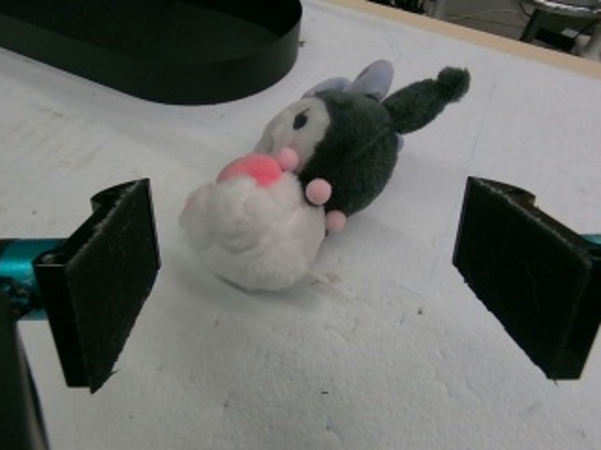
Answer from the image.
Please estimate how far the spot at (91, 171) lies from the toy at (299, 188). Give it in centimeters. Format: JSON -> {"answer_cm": 13}
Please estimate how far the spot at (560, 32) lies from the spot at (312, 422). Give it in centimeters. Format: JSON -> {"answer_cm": 212}
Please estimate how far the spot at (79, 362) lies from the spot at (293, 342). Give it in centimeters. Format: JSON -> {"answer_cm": 10}
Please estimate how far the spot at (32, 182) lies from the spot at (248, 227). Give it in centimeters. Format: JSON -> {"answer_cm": 14}
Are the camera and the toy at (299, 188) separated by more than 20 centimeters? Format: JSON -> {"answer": false}
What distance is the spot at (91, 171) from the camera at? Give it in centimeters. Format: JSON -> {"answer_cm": 21}
